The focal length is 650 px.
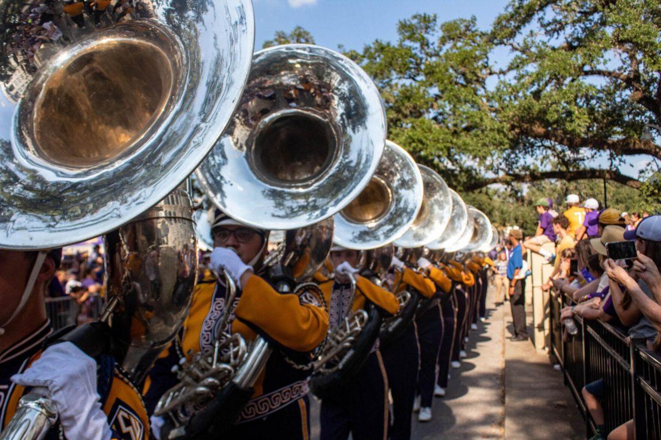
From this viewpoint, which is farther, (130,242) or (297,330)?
(297,330)

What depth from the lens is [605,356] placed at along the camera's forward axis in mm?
3840

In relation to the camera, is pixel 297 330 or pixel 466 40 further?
pixel 466 40

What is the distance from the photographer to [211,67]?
63.1 inches

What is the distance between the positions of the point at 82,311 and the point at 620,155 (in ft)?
37.7

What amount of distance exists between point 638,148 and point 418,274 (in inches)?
405

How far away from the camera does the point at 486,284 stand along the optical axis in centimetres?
1462

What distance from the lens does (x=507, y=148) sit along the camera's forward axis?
13.9 m

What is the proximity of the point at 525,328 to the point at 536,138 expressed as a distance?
18.3 ft

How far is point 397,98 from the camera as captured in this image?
15125 mm

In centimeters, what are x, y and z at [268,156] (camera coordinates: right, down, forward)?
(-29, -30, 304)

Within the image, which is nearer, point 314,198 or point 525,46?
point 314,198

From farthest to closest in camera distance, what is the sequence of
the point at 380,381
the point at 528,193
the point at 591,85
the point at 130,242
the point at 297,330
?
the point at 528,193
the point at 591,85
the point at 380,381
the point at 297,330
the point at 130,242

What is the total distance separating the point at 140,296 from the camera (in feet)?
5.75

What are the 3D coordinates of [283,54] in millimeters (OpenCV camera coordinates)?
(-214, -753, 2941)

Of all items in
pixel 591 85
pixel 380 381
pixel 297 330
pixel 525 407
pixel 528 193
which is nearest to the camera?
pixel 297 330

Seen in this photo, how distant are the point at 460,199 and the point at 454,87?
612 cm

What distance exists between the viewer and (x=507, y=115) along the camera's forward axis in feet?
44.8

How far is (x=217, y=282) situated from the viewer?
2.96m

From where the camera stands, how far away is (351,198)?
8.96 feet

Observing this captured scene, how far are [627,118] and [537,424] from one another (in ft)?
32.2

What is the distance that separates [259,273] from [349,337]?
1208 mm

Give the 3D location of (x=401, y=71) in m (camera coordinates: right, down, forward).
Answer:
(1.70, -3.57, 15.50)
